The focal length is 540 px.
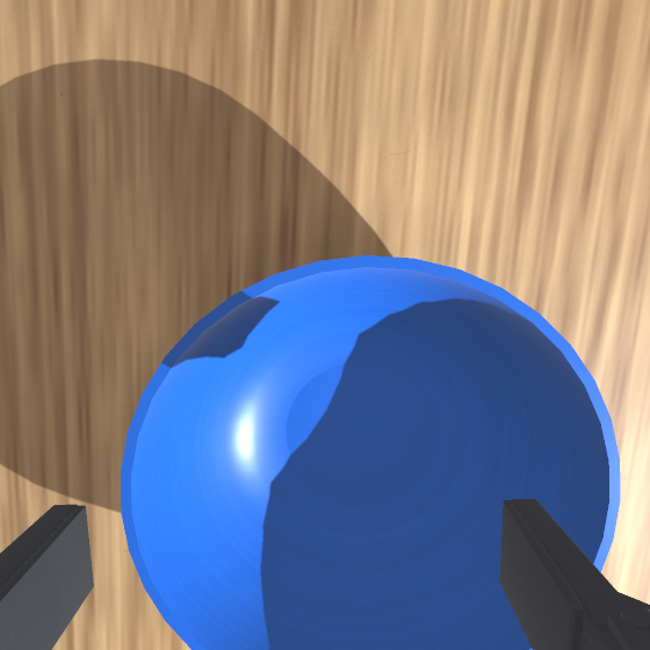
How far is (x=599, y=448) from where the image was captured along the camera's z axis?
151 millimetres

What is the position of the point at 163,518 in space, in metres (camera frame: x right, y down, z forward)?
(-0.051, 0.060, 0.168)

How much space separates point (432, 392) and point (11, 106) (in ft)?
0.587

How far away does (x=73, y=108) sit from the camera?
185 millimetres

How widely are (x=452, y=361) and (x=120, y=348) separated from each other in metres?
0.122

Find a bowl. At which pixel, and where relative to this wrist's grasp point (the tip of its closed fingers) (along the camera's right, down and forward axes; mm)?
(360, 461), offset (21, -2, 71)

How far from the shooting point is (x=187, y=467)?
180 mm

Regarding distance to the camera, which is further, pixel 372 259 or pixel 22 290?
pixel 22 290

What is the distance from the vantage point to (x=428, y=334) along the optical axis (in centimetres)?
18.7

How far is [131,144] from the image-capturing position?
18.7 cm

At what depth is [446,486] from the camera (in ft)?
0.669

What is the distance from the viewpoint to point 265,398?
19.8 cm

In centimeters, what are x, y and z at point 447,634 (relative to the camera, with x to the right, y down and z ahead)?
(4.1, 10.3, 17.9)

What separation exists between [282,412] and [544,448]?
0.092 meters

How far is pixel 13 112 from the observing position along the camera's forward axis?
0.607 ft

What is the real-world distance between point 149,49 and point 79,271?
0.080 m

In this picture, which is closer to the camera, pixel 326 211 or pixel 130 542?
pixel 130 542
